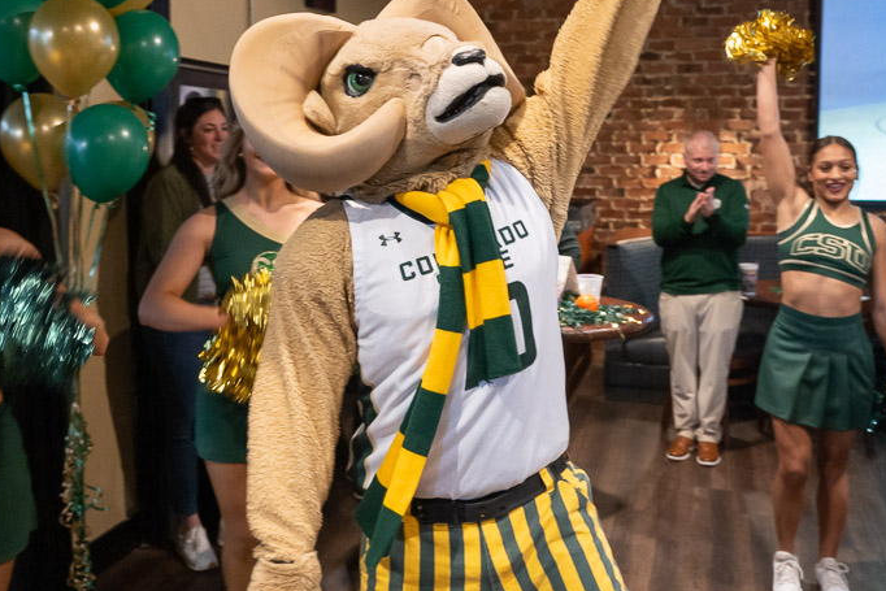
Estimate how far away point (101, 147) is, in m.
2.293
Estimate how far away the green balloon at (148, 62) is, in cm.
249.2
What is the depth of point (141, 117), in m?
2.539
